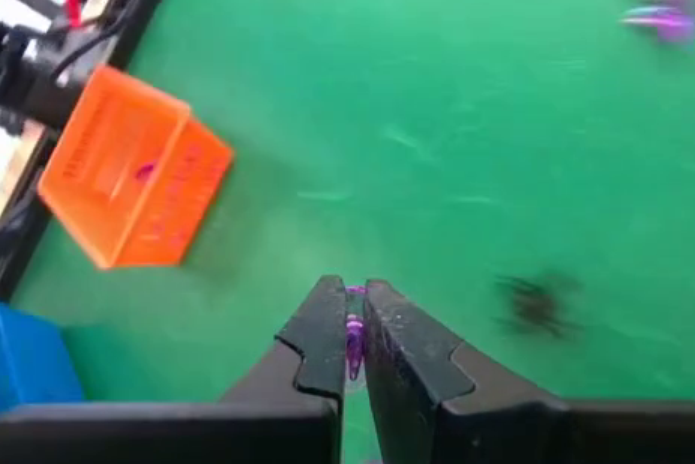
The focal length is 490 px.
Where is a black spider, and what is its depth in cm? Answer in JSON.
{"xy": [536, 305], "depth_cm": 20.0}
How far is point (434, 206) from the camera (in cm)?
24.1
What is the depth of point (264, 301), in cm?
29.0
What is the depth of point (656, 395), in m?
0.168
